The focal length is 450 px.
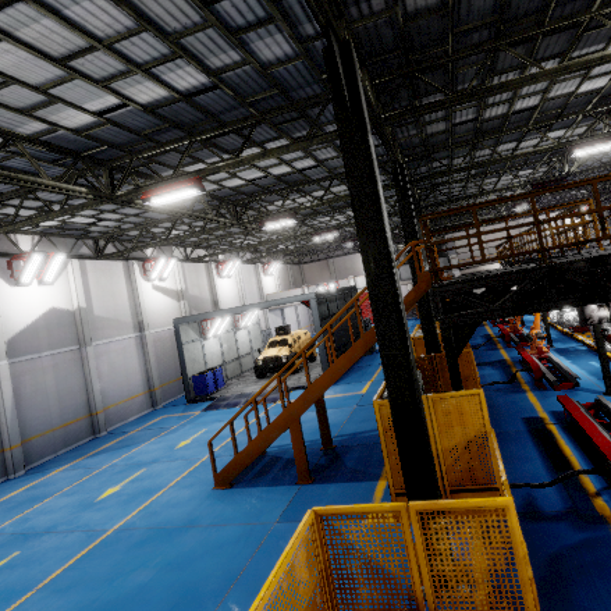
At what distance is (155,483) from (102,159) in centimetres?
920

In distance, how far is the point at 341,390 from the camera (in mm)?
20100

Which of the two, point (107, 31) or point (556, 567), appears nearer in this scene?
point (556, 567)

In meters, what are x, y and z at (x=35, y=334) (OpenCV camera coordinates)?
(-10.75, 1.09, 18.43)

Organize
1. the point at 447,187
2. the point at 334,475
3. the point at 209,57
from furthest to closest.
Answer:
1. the point at 447,187
2. the point at 334,475
3. the point at 209,57

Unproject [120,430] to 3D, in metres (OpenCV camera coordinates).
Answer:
(-8.27, 5.55, 20.87)

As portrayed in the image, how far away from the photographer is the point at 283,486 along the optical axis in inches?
439

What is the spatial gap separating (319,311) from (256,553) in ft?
46.1

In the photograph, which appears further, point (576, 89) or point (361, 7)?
point (576, 89)

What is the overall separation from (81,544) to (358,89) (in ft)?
35.6

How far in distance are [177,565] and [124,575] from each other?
992 mm

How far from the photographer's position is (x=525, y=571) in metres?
4.16

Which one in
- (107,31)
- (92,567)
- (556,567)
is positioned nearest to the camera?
(556,567)

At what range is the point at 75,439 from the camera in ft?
64.1

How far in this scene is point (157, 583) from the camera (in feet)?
26.9

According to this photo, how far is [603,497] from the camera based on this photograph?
309 inches

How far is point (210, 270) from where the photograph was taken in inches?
1248

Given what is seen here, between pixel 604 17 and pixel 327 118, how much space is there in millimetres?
6624

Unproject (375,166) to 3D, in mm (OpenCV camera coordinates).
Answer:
(1027, -2049, 6340)

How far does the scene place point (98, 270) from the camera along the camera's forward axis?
22003 millimetres

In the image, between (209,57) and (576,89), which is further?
(576,89)

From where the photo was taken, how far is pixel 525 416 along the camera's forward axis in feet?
40.7

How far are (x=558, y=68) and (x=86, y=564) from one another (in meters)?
14.0
